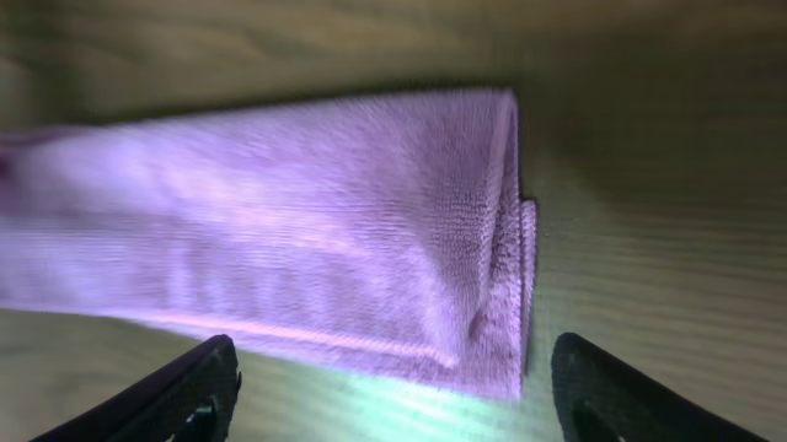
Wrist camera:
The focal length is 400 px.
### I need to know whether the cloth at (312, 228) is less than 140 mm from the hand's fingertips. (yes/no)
Yes.

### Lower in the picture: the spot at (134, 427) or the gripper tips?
The spot at (134, 427).

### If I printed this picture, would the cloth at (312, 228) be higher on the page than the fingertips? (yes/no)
Yes.

